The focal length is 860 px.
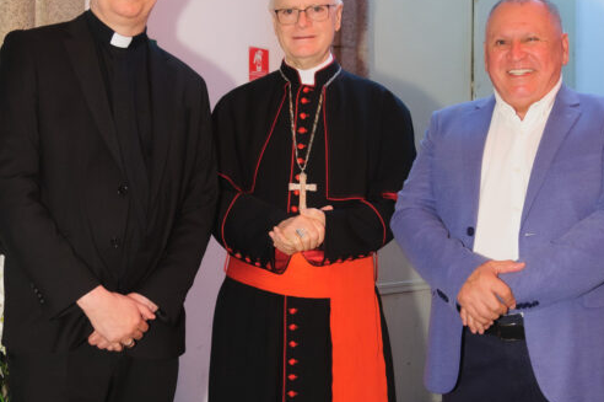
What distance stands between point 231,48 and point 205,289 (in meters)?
1.08

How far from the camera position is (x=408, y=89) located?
467 centimetres

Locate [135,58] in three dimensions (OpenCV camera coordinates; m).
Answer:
(-0.41, -0.35, 2.12)

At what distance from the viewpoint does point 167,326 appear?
2.03 m

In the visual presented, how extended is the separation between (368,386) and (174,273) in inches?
28.0

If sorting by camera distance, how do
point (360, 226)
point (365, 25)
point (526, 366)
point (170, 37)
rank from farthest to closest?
point (365, 25) > point (170, 37) > point (360, 226) > point (526, 366)

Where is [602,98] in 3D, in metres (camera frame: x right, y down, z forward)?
(0.74, -0.25, 2.12)

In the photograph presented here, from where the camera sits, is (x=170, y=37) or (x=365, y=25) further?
(x=365, y=25)

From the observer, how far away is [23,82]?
1.95m

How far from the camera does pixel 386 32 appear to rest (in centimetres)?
452

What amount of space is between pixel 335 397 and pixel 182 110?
900mm

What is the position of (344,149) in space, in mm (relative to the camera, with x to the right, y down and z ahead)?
(123, -150, 2513)

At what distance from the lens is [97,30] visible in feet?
6.86

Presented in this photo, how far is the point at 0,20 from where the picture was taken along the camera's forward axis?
2720 mm

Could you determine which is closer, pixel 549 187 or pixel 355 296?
pixel 549 187

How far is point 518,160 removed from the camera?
6.93 ft

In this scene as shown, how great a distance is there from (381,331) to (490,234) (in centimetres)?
54

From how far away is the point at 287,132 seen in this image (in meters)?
2.54

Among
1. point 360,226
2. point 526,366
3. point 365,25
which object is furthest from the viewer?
point 365,25

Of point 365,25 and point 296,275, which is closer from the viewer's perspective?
point 296,275

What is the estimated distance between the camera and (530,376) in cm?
201

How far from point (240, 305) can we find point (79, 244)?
64cm

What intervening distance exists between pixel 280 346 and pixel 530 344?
28.4 inches
